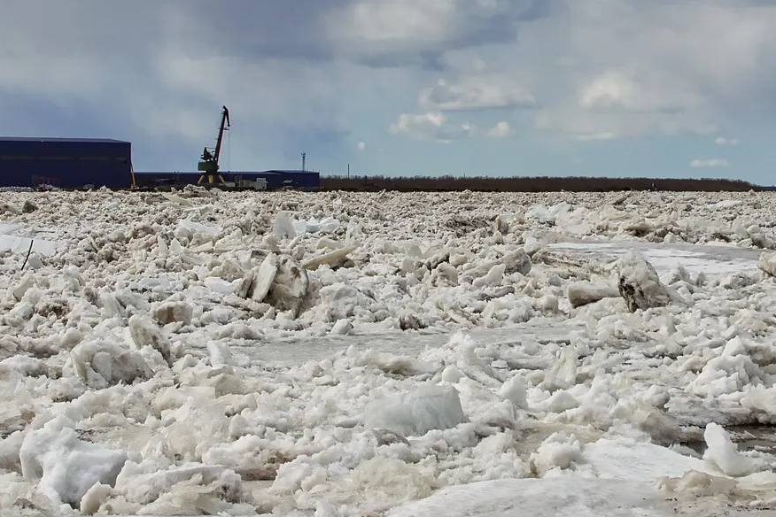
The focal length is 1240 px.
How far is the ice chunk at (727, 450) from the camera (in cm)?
518.8
